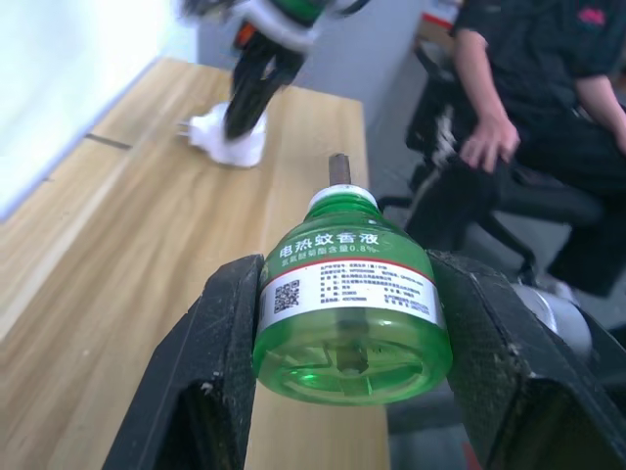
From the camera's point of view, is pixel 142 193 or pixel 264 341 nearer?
pixel 264 341

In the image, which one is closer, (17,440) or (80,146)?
(17,440)

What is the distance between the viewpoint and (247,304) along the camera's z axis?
0.248 ft

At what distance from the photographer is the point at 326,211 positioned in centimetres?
9.8

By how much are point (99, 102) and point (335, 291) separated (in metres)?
0.421

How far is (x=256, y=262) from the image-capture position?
0.086m

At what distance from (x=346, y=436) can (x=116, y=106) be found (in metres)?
0.400

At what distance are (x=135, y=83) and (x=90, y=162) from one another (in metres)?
0.163

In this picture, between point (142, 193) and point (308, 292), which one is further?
point (142, 193)

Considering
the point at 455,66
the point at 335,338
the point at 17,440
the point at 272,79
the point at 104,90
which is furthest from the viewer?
the point at 455,66

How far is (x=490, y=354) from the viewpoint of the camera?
2.48 inches

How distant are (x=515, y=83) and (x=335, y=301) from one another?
3.551 feet

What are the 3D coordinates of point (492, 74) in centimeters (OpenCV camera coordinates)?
(45.2, -39.5, 94.4)

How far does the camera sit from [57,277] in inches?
10.12

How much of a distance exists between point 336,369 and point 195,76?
512 millimetres

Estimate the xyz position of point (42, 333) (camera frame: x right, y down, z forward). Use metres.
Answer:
(-0.161, 0.060, 0.229)

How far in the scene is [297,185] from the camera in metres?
0.379

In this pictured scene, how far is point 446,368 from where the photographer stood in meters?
0.075

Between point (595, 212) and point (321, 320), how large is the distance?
3.648 ft

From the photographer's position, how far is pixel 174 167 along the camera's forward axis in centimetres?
36.3

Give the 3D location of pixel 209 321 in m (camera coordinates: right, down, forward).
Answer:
(-0.017, 0.015, 0.066)

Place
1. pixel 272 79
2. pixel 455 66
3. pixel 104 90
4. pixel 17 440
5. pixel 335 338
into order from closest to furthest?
pixel 335 338 < pixel 17 440 < pixel 272 79 < pixel 104 90 < pixel 455 66

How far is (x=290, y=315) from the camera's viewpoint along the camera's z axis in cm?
6.8
